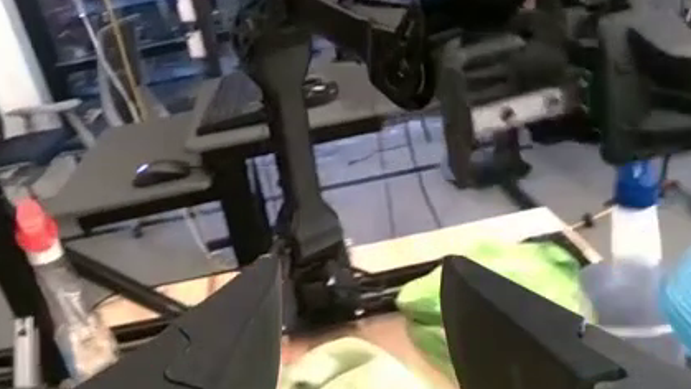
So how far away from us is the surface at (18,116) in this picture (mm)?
Close to 3285 millimeters.
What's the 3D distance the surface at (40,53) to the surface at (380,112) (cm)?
About 327.0 centimeters, straight-line.
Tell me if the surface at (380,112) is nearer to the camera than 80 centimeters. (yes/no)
no
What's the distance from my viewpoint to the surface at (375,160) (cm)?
Around 351.4 centimeters.
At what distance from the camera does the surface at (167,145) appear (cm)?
Approximately 138.4 centimeters.
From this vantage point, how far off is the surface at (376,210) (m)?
2.891 meters.
